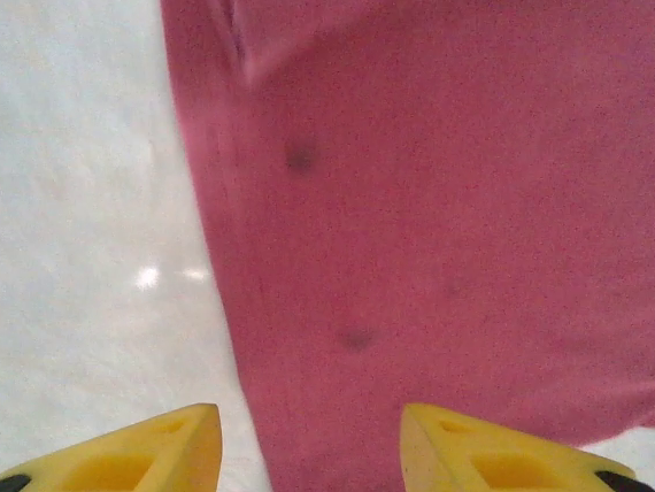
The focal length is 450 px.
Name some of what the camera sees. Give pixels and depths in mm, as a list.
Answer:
- red cloth (440,209): 167 mm

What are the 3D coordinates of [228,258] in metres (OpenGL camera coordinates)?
(-0.036, -0.004, -0.161)

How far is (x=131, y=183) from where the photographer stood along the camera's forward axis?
145mm

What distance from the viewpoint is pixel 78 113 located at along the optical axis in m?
0.133

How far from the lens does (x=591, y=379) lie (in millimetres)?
215

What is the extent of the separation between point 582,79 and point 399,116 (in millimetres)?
63

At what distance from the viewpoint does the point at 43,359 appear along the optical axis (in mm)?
165

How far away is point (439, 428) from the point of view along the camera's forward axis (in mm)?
78

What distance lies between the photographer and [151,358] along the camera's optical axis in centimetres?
17.3

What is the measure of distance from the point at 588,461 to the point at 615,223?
14.2cm

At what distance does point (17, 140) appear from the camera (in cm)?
13.4

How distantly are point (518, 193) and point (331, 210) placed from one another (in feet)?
0.229

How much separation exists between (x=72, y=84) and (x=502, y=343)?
188mm

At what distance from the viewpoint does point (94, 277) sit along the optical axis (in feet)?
0.510

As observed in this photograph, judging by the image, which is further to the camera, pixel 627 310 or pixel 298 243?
pixel 627 310

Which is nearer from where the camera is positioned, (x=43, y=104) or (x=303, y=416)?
(x=43, y=104)

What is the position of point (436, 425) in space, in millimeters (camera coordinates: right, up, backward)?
(19, -31, -79)

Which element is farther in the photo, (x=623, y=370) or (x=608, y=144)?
(x=623, y=370)
